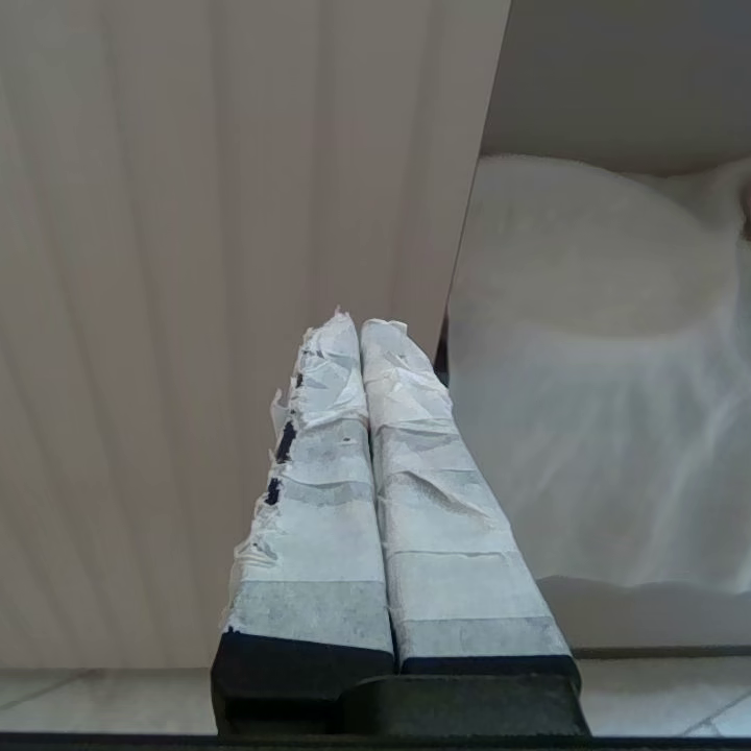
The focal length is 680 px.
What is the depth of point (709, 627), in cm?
70.9
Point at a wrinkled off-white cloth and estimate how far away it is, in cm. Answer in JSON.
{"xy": [710, 415], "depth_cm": 47.0}
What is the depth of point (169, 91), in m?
0.29
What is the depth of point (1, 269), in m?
0.35
